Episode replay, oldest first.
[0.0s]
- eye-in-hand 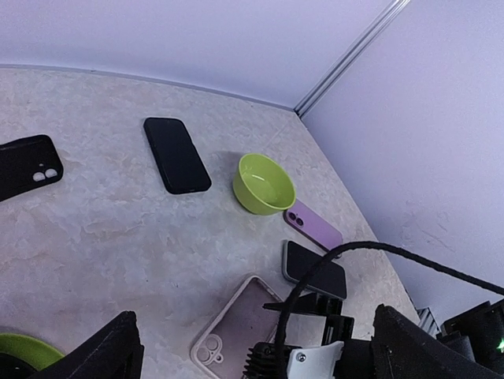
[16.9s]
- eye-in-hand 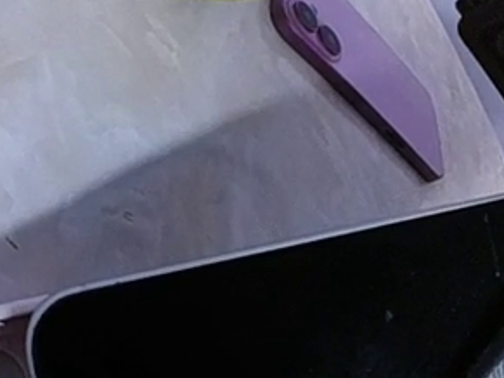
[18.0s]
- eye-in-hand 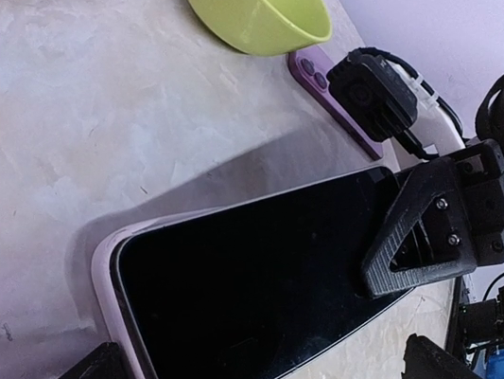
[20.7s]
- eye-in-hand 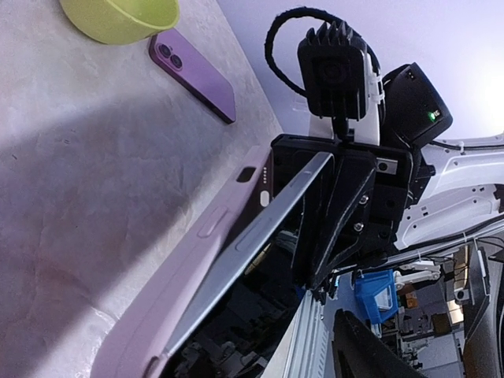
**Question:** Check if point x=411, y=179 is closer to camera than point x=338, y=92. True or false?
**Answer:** false

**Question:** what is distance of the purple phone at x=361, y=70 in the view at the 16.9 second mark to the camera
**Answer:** 30.5 centimeters

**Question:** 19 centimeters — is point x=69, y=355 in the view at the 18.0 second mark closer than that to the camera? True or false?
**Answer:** true

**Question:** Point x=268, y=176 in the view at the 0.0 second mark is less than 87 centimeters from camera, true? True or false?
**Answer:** true

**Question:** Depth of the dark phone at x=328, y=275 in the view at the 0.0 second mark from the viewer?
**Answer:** 46.0 centimeters

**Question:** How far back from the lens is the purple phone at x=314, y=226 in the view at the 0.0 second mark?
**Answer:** 52.3 centimeters

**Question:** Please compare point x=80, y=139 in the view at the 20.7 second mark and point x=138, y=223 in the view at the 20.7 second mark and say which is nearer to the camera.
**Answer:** point x=80, y=139 in the view at the 20.7 second mark

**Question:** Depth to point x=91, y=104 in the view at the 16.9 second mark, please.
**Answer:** 16.6 centimeters

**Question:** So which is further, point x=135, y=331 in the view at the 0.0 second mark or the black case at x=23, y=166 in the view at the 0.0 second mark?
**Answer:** the black case at x=23, y=166 in the view at the 0.0 second mark

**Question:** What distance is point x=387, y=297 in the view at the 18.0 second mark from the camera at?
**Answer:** 14.6 centimeters

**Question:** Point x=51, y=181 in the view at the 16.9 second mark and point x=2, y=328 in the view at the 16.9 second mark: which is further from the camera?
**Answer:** point x=51, y=181 in the view at the 16.9 second mark

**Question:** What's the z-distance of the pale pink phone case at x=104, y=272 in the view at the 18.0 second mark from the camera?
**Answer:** 9.9 centimeters

